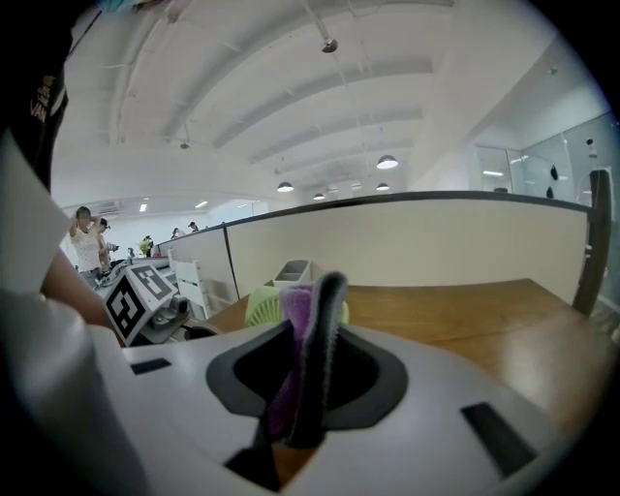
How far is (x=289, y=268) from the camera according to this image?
0.516 metres

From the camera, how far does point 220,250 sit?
0.736m

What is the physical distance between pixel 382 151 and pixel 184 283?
5.573 meters

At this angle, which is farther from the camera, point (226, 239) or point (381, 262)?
point (226, 239)

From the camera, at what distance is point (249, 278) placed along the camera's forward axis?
0.666 metres

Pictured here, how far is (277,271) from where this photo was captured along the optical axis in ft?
1.913

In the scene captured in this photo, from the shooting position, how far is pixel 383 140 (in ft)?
11.759

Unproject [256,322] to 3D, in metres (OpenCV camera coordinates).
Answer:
(-0.067, 0.089, 0.159)

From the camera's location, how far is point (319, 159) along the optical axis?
14.893 ft

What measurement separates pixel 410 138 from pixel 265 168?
192.95 inches

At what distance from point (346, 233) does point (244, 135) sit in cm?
438.5

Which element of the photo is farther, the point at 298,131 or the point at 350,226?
the point at 298,131

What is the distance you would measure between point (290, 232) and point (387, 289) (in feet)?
1.238

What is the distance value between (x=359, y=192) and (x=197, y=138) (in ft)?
18.847

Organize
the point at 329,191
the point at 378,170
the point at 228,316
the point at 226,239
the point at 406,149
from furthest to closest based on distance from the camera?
the point at 329,191
the point at 378,170
the point at 406,149
the point at 226,239
the point at 228,316

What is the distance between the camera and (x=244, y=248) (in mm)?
642

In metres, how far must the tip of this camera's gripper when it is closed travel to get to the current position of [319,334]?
0.033

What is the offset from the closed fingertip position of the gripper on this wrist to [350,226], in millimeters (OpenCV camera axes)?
(123, -120, 328)

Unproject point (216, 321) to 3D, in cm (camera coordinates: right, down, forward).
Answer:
(-25.7, 19.6, 32.8)

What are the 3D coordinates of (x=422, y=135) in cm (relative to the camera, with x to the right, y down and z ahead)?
(296.2, -303.3, 276.1)

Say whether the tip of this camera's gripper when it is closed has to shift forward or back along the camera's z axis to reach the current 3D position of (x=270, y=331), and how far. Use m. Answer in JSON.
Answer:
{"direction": "back", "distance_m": 0.026}

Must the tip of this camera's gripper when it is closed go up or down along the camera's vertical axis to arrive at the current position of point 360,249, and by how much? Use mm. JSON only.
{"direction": "up", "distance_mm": 49}

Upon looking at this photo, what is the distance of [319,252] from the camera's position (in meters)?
0.491

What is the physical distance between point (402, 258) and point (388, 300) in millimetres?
133

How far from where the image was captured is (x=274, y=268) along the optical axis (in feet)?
1.924

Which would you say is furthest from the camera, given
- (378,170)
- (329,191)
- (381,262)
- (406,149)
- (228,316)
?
(329,191)

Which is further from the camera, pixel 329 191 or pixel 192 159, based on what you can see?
pixel 329 191
